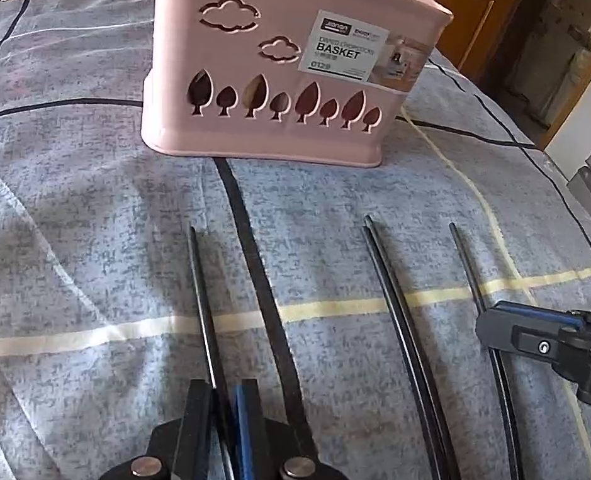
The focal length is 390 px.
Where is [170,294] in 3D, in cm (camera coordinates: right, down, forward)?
(-4.7, 2.0, 13.9)

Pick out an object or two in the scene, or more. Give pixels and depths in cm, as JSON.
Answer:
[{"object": "pink utensil basket", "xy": [282, 97], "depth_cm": 19.3}]

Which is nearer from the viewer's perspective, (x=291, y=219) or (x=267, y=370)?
(x=267, y=370)

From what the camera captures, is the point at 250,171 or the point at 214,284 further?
the point at 250,171

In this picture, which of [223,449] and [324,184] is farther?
[324,184]

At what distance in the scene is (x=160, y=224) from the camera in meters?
0.158

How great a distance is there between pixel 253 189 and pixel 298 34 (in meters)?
0.080

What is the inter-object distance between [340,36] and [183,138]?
96 millimetres

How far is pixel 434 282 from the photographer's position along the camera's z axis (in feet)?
0.622

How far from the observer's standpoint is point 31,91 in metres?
0.197

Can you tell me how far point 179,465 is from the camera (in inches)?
2.87

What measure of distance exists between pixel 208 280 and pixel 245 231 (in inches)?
1.26

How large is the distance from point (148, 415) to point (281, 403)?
1.84 inches

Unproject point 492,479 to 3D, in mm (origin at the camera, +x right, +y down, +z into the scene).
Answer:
(93, 99, 131)

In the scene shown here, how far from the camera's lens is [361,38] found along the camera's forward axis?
170 millimetres

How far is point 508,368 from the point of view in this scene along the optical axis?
17.0cm

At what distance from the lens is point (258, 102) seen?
19.2 centimetres

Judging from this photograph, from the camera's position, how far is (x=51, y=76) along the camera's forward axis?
213 mm
